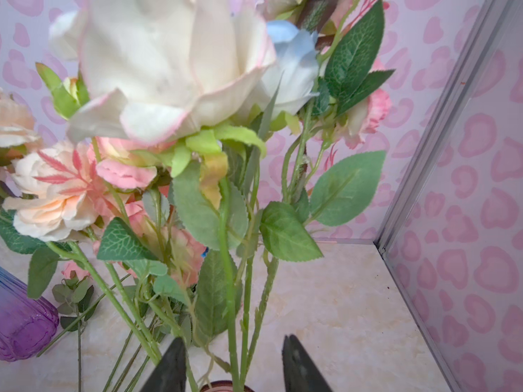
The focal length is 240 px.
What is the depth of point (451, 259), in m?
0.478
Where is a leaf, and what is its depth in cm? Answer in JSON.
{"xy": [290, 244], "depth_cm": 15.4}
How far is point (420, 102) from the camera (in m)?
0.477
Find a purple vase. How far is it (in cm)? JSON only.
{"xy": [11, 331], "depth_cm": 40.1}
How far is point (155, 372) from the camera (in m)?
0.074
